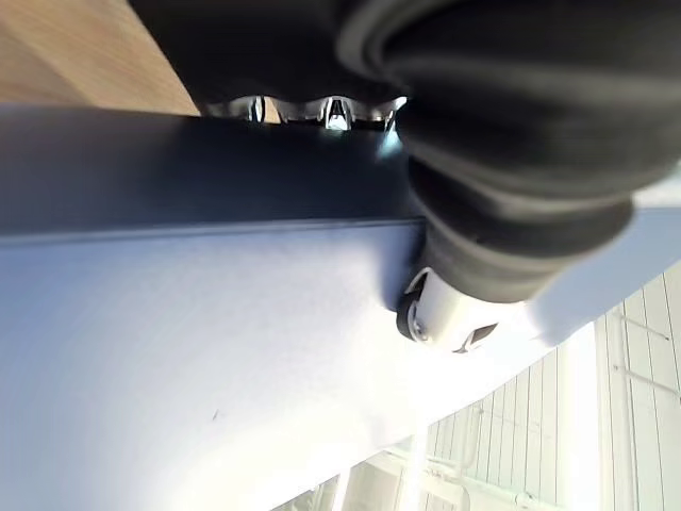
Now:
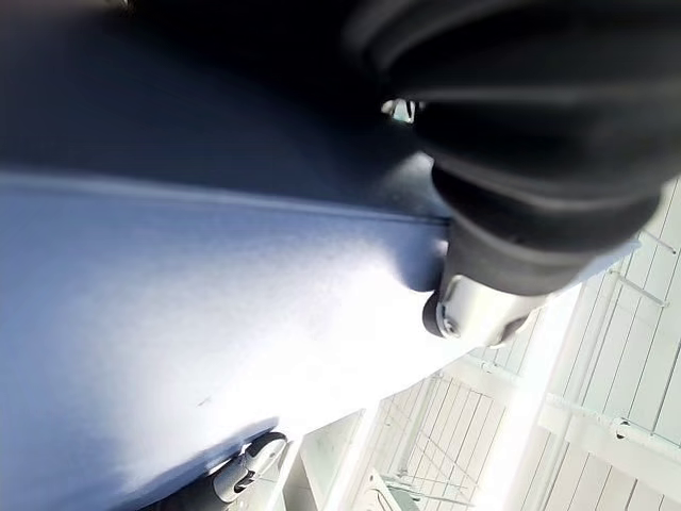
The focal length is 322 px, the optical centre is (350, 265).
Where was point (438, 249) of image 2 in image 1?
moved
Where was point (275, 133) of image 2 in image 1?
moved
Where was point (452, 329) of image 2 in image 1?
on the gripper
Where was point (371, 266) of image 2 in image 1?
moved
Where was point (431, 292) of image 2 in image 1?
moved
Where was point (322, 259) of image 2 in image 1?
moved
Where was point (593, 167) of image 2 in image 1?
on the gripper
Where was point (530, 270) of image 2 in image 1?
on the gripper
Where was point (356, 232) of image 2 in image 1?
moved
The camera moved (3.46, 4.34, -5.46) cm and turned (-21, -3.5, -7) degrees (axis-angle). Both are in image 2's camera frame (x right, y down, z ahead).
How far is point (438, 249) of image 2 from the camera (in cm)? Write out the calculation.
Same point in image 1: it moved, so can't triangulate
Depth by eye ≈ 8.4 cm
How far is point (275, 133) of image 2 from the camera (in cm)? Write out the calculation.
Same point in image 1: it moved, so can't triangulate
Depth by eye ≈ 6.5 cm
